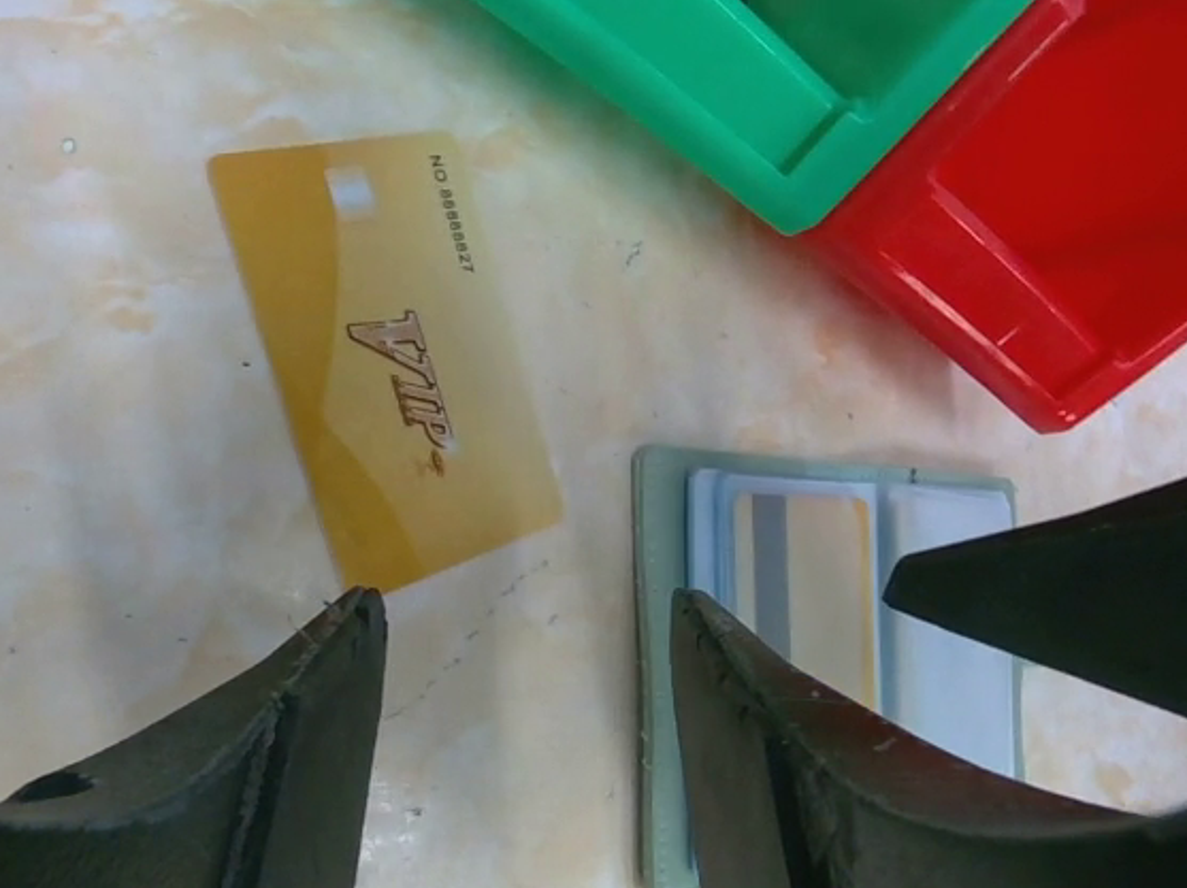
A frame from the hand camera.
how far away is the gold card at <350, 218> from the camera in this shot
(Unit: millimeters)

~178 mm

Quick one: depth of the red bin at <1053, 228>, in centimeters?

~27.9 cm

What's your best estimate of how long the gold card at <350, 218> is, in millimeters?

~85 mm

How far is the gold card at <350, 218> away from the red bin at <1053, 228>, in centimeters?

~22.2 cm

